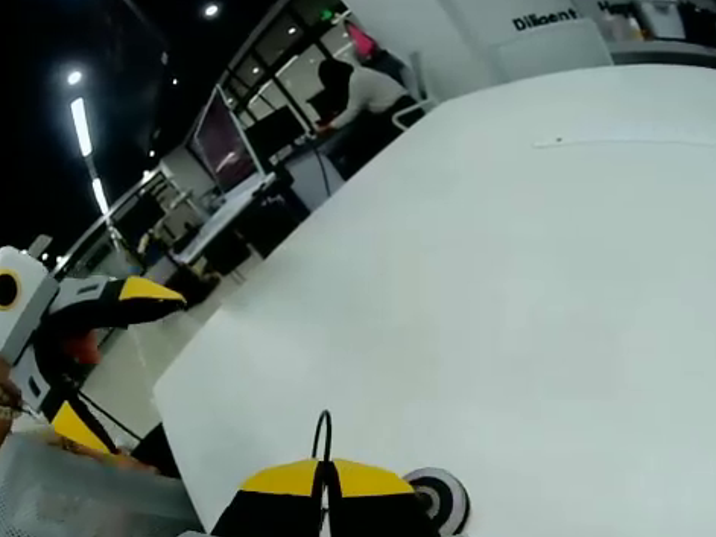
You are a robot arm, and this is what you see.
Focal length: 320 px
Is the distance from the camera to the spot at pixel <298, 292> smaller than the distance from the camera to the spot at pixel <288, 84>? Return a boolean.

true

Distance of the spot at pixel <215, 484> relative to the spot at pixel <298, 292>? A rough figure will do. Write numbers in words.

twenty-five centimetres

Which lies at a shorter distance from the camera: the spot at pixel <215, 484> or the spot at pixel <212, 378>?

the spot at pixel <215, 484>

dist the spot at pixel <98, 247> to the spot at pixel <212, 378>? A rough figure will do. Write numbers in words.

five hundred sixty centimetres

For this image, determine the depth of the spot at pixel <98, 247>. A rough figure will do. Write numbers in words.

four hundred nine centimetres

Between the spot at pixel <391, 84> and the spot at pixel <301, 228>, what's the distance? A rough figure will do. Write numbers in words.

one hundred seventy-seven centimetres

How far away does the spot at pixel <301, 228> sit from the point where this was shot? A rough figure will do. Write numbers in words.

sixty-three centimetres

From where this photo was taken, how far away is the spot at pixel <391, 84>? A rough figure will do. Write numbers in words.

one hundred ninety-one centimetres

